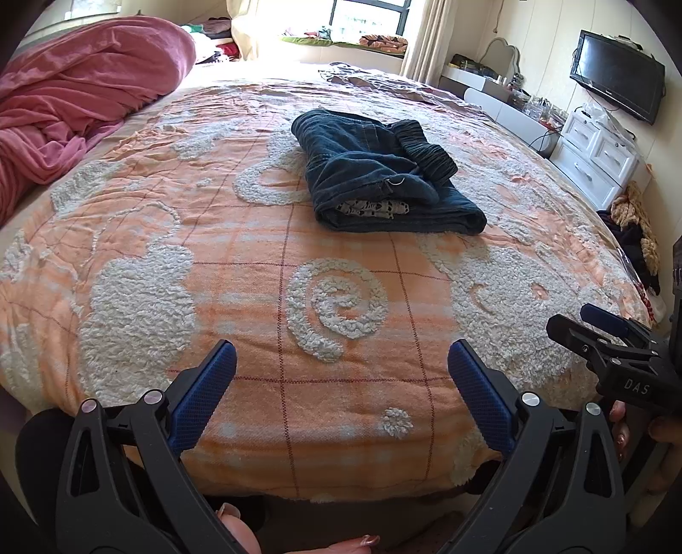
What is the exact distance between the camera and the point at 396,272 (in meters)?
0.18

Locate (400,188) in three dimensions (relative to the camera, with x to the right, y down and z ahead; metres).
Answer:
(0.046, -0.063, 0.188)

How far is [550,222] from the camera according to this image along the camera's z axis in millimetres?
321

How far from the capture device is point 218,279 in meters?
0.16

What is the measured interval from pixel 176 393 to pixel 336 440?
0.08 m

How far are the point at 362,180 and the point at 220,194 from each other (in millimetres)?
140

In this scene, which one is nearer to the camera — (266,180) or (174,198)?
(174,198)

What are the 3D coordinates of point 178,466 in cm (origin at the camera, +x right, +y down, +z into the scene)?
(-3.7, 4.5, 3.9)

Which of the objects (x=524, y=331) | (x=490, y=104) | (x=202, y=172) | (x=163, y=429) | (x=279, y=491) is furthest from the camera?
(x=490, y=104)

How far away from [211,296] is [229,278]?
0.68 inches

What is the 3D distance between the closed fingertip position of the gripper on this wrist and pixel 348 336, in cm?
1.5

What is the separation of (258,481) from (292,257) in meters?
0.15

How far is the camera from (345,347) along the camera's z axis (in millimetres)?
142

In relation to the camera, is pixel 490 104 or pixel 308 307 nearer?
pixel 308 307

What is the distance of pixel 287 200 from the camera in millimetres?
230

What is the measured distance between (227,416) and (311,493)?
2.76 inches

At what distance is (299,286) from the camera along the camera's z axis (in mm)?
162

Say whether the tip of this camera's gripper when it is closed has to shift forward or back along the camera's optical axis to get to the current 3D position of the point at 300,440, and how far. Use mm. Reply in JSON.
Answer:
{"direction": "back", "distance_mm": 19}

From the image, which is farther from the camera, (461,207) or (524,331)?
(461,207)

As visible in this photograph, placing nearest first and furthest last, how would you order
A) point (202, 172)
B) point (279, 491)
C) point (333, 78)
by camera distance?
point (279, 491) → point (202, 172) → point (333, 78)

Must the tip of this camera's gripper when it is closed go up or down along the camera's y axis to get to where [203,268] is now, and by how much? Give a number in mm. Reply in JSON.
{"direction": "up", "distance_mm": 37}

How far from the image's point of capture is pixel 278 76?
792 mm

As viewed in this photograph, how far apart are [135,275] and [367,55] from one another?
3.07 metres

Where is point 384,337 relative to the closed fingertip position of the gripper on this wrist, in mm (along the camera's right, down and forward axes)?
(26, 4, 18)

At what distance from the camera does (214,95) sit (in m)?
0.53

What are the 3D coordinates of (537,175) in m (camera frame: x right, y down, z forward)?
(0.486, -0.237, 0.481)

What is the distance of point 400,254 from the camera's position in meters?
0.20
